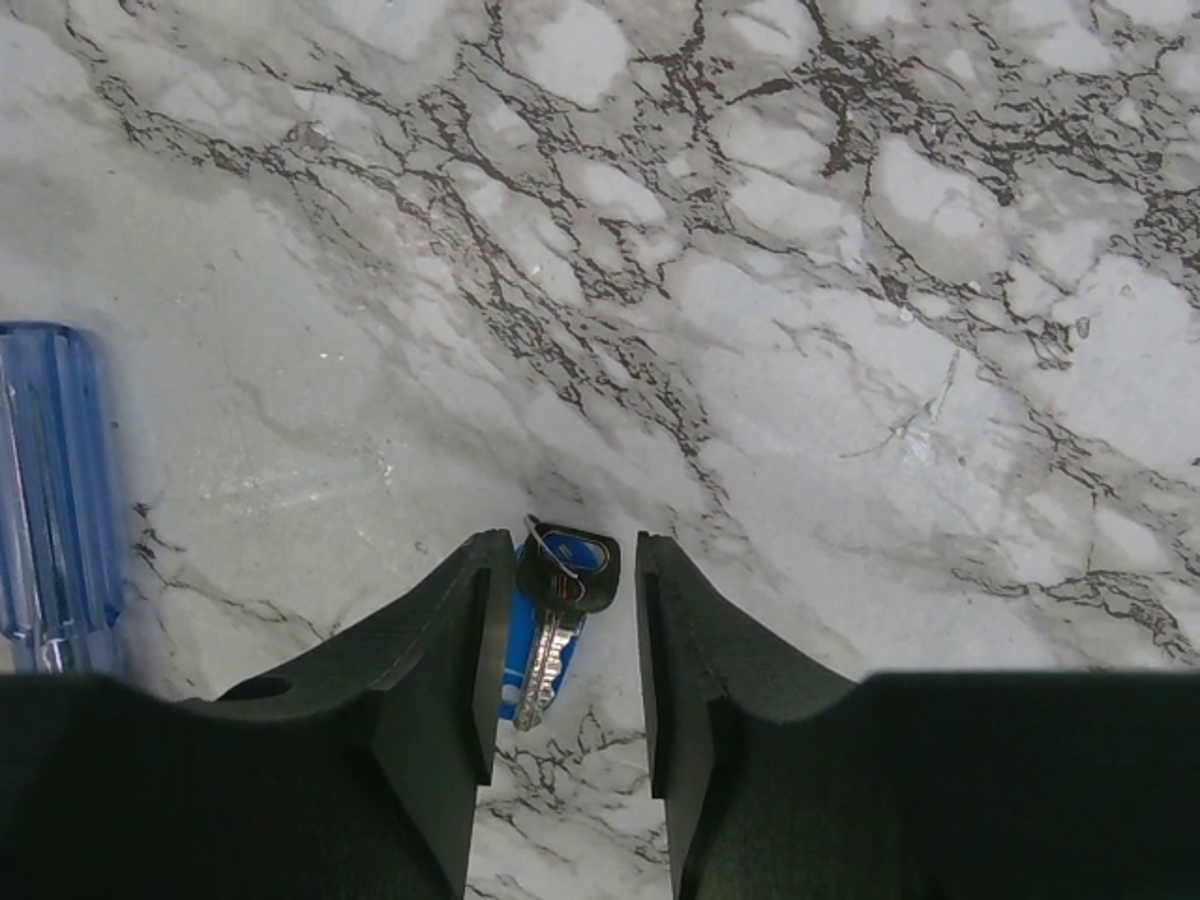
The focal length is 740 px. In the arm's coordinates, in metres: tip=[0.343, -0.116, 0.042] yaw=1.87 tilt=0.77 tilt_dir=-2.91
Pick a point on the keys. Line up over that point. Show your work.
Keys: at (546, 640)
Going straight down, the gripper lands at: (570, 528)
Gap right in the picture ≈ -0.006 m
Gap up in the picture ≈ -0.026 m
Picture right, in the arm's axes = (cos(yaw), sin(yaw)) = (cos(1.87), sin(1.87)) = (-0.295, 0.956)
Picture up, in the arm's axes = (-sin(yaw), cos(yaw)) = (-0.956, -0.295)
Move = gap right × picture right + gap up × picture up = -0.006 × (-0.295, 0.956) + (-0.026) × (-0.956, -0.295) = (0.027, 0.002) m
New position = tip + move = (0.343, -0.116) + (0.027, 0.002) = (0.370, -0.114) m
Distance to move = √(0.027² + 0.002²) = 0.027 m
Lined up before the move (within 0.02 m)? 0.027 ≥ 0.02, so no
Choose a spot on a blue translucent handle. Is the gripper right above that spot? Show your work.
Blue translucent handle: at (57, 488)
Going straight down, the gripper lands at: (570, 528)
Gap right in the picture ≈ -0.111 m
Gap up in the picture ≈ 0.012 m
Picture right, in the arm's axes = (cos(yaw), sin(yaw)) = (cos(1.87), sin(1.87)) = (-0.295, 0.956)
Picture up, in the arm's axes = (-sin(yaw), cos(yaw)) = (-0.956, -0.295)
Move = gap right × picture right + gap up × picture up = -0.111 × (-0.295, 0.956) + 0.012 × (-0.956, -0.295) = (0.021, -0.110) m
New position = tip + move = (0.343, -0.116) + (0.021, -0.110) = (0.364, -0.226) m
Distance to move = √(0.021² + (-0.110)²) = 0.112 m
Lined up (within 0.02 m)? 0.112 ≥ 0.02, so no
